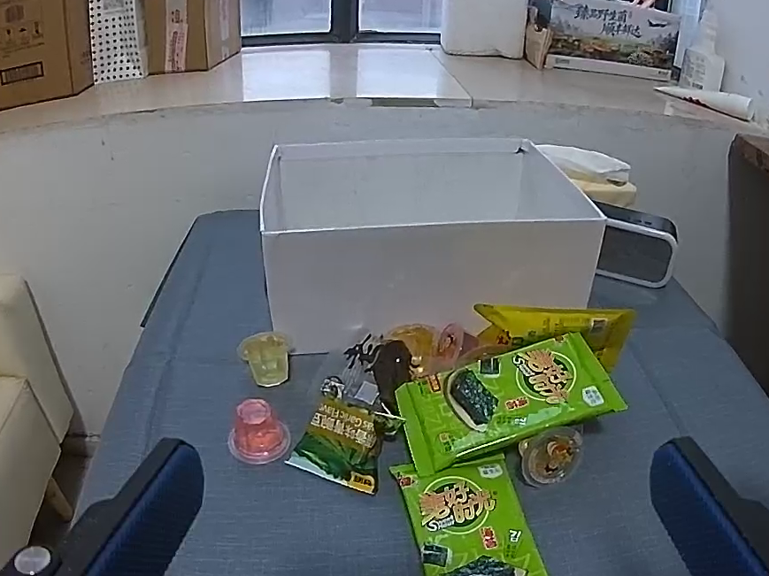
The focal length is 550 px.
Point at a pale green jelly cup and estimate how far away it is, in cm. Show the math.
Pixel: (266, 360)
Opposite edges: (259, 332), (277, 386)
Size in pixels = √((277 − 259)² + (386 − 332)²) = 57 px
Physical size ≈ 4.6 cm
Depth = focal length × physical size / size in pixels = 550 × 4.6 / 57 = 44.4 cm
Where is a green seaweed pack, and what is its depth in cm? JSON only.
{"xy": [486, 557], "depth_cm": 29.5}
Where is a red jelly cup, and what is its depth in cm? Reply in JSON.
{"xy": [257, 431], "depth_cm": 36.3}
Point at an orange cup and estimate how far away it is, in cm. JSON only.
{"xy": [552, 456], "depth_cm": 35.3}
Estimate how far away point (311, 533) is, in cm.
31.7
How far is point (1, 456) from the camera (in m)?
0.631
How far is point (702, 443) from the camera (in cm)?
39.0
